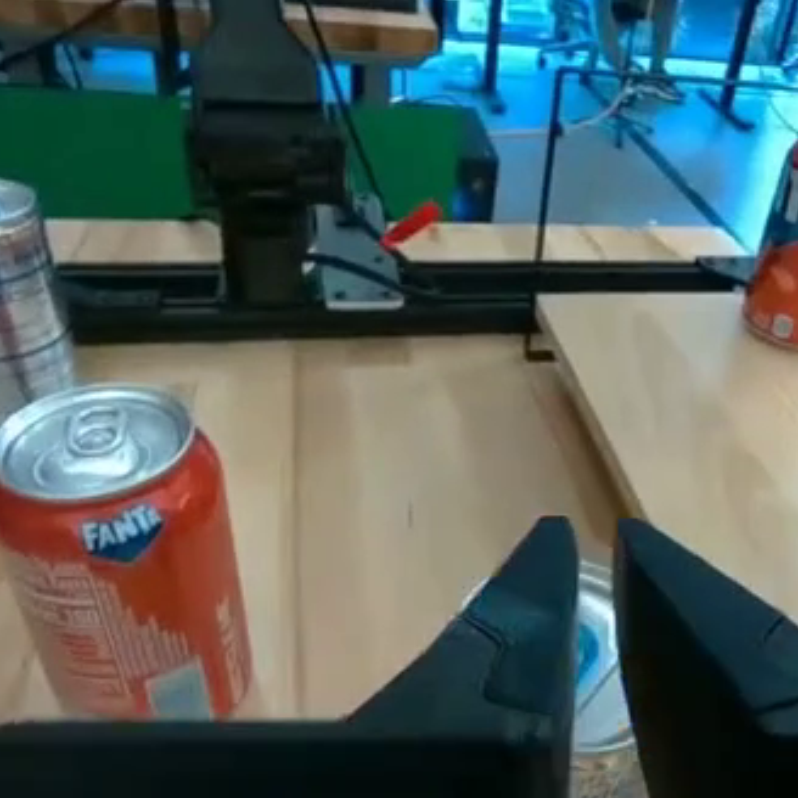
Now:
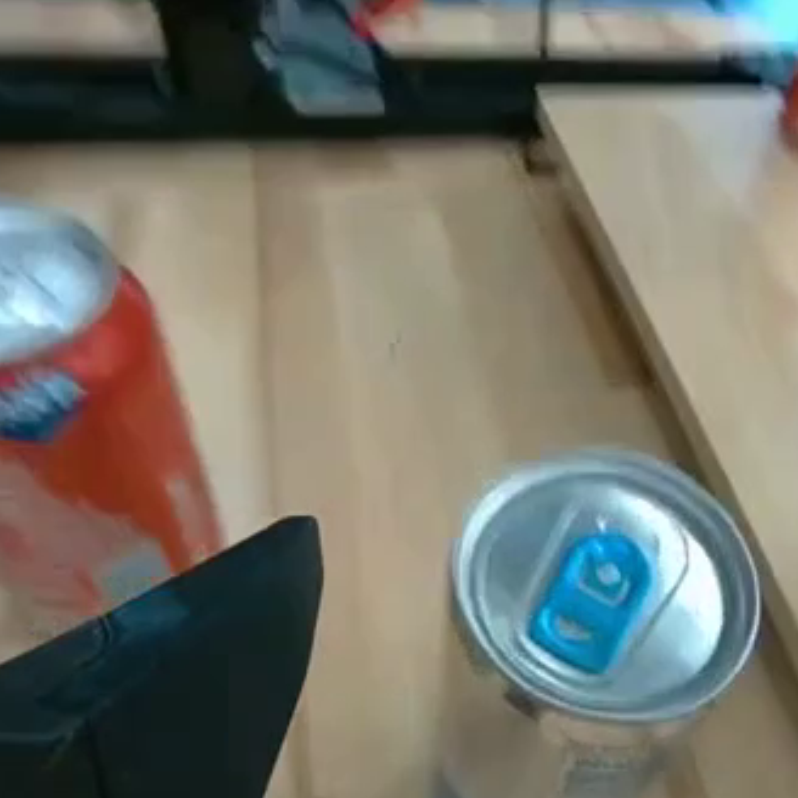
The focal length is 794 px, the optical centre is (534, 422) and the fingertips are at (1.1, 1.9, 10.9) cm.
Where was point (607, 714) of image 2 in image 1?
[585, 748]
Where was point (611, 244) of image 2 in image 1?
[597, 417]
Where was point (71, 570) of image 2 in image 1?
[130, 681]
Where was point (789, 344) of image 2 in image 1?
[754, 501]
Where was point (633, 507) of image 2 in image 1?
[595, 606]
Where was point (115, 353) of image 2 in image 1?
[189, 493]
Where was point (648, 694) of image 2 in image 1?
[599, 735]
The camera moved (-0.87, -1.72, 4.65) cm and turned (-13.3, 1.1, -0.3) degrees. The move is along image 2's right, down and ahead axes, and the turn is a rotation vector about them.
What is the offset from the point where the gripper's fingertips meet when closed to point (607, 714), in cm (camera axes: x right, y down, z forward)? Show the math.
Same point in image 1: (585, 748)
Lens distortion: small
Corrected for the turn = (585, 748) rotated by (13.3, -1.1, 0.3) degrees = (566, 548)
Shift in y = 548 - 714 = -166 px
Pixels from centre = 548 - 422 = 126 px
Depth = (focal length · move down - pixels from centre · move ahead) / shift = (794 · (-1.72) - 126 · 4.65) / (-166) = (-1365.68 - 585.9) / (-166) = -1951.58 / (-166) = 11.8 cm
Right of the camera = (x - centre x) · depth / focal length = (607 - 534) · 11.8 / 794 = 1.1 cm
Down from the camera = (y - centre y) · depth / focal length = (714 - 422) · 11.8 / 794 = 4.3 cm
From the fingertips = (right, down, depth) - fingertips = (1.1, 4.3, 11.8) - (1.1, 1.9, 10.9) = (0.0, 2.4, 0.9) cm
Would the fingertips close on that exact spot? no
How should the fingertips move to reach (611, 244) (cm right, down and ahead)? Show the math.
Same point in image 1: (597, 417)
Lens distortion: small
Corrected for the turn = (597, 417) rotated by (13.3, -1.1, 0.3) degrees = (584, 229)
Shift in x = 584 - 611 = -27 px
Pixels from centre = 584 - 534 = 50 px
Depth = (focal length · move right - pixels from centre · move ahead) / shift = (794 · (-0.87) - 50 · 4.65) / (-27) = (-690.78 - 232.5) / (-27) = -923.28 / (-27) = 34.2 cm
Right of the camera = (x - centre x) · depth / focal length = (611 - 534) · 34.2 / 794 = 3.3 cm
Down from the camera = (y - centre y) · depth / focal length = (244 - 422) · 34.2 / 794 = -7.7 cm
From the fingertips = (right, down, depth) - fingertips = (3.3, -7.7, 34.2) - (1.1, 1.9, 10.9) = (2.2, -9.6, 23.3) cm
Would the fingertips close on that exact spot? no
